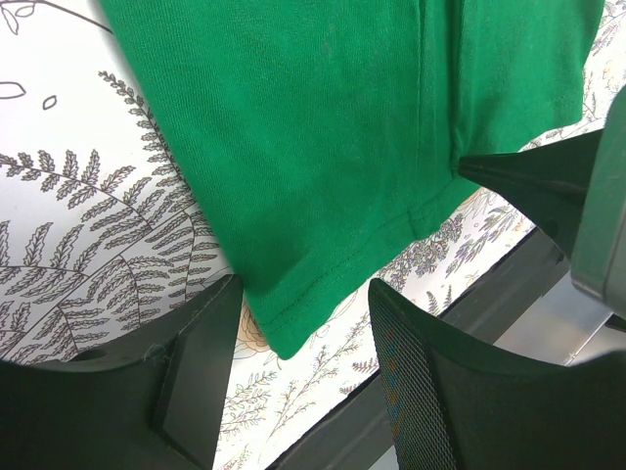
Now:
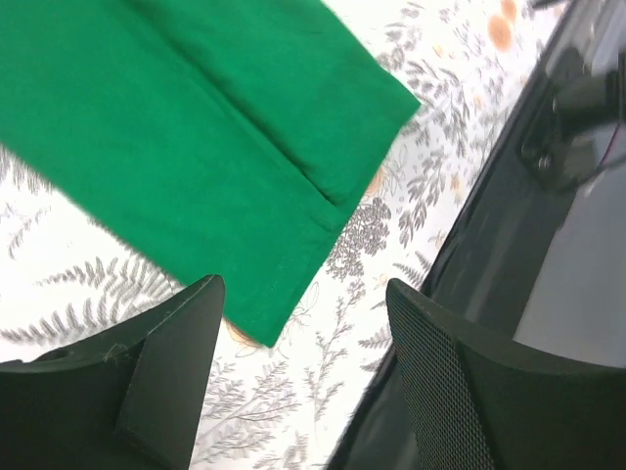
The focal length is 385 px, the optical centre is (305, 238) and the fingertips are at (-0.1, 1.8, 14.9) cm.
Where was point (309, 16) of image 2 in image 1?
out of view
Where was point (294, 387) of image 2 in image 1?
[269, 400]
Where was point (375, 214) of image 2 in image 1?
[447, 233]
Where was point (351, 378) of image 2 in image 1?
[325, 398]
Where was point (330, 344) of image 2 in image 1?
[328, 361]
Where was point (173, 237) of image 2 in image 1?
[245, 169]
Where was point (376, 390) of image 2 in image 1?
[332, 412]
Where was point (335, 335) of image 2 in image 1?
[338, 353]
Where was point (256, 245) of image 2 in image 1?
[336, 224]
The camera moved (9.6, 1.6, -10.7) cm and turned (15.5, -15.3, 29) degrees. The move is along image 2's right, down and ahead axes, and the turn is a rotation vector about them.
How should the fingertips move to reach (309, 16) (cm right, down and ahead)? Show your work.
Match in image 1: out of view, so can't triangulate
Depth by eye ~ 29.7 cm
Right of the camera ~ 0.3 cm
Down from the camera ~ -17.3 cm
Offset = (right, down, depth) - fingertips = (0.3, -17.3, 29.7) - (-0.1, 1.8, 14.9) = (0.4, -19.1, 14.8) cm
Between the fingers? no
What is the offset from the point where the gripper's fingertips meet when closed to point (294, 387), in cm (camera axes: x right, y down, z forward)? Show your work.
Match in image 1: (269, 400)
Lens distortion: small
Corrected for the turn = (269, 400) rotated by (-15.5, 15.3, -29) degrees = (504, 517)
Parallax in x = 504 - 294 = 210 px
Pixels from centre = 504 - 305 = 199 px
Depth = (focal length * move right - pixels from centre * move ahead) / parallax = (385 * 9.6 - 199 * (-10.7)) / 210 = (3696 - (-2129.3)) / 210 = 5825.3 / 210 = 27.7 cm
Right of the camera = (x - centre x) * depth / focal length = (294 - 305) * 27.7 / 385 = -0.8 cm
Down from the camera = (y - centre y) * depth / focal length = (387 - 238) * 27.7 / 385 = 10.7 cm
Offset = (right, down, depth) - fingertips = (-0.8, 10.7, 27.7) - (-0.1, 1.8, 14.9) = (-0.7, 8.9, 12.8) cm
Between the fingers? no
